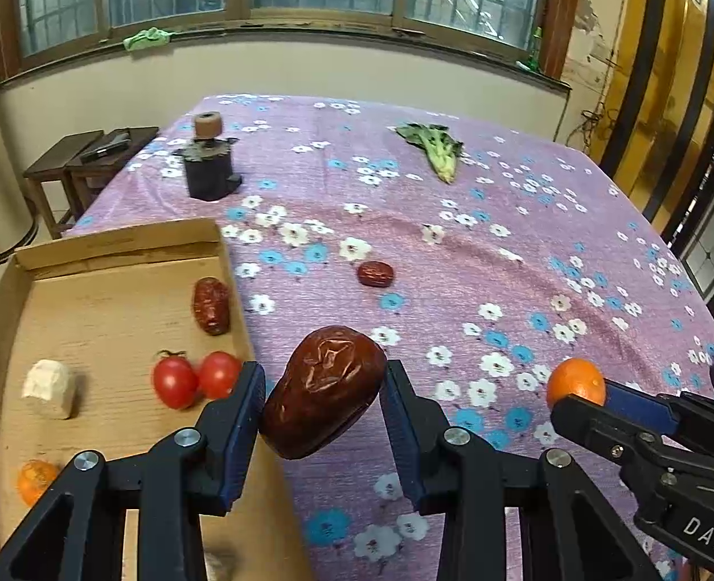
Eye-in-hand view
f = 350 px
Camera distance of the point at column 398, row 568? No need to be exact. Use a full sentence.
The camera is separated from the point at column 398, row 568 by 15cm.
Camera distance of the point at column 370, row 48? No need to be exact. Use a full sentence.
The camera is separated from the point at column 370, row 48 by 107cm.
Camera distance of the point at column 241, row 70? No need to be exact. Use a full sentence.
The camera is separated from the point at column 241, row 70 by 109cm.
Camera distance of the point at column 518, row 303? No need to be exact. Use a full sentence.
The camera is separated from the point at column 518, row 303 by 30cm.
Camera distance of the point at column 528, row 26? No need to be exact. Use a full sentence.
The camera is separated from the point at column 528, row 26 by 110cm.
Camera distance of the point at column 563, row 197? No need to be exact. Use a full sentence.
The camera is separated from the point at column 563, row 197 by 50cm.
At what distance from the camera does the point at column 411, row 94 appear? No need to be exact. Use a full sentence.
The range from the camera to the point at column 411, row 94 is 120cm.
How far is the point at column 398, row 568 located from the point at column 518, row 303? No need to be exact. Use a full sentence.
The Euclidean distance from the point at column 398, row 568 to the point at column 518, row 303 measures 24cm.
